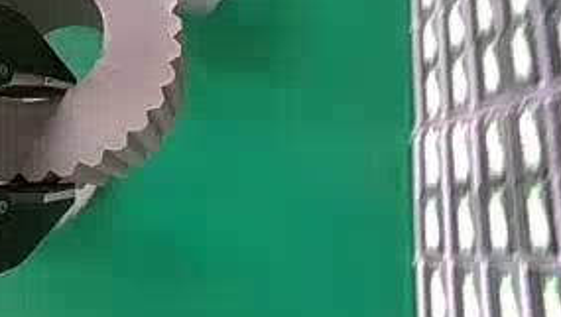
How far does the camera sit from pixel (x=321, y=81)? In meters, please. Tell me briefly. Close to 0.531 metres.
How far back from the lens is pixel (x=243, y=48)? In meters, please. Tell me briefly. About 0.482 metres from the camera.
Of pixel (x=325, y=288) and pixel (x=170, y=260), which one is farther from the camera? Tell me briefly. Pixel (x=325, y=288) is more distant.
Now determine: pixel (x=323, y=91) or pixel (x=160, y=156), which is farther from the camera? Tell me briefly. Pixel (x=323, y=91) is more distant.
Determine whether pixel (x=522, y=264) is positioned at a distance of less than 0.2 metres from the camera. no
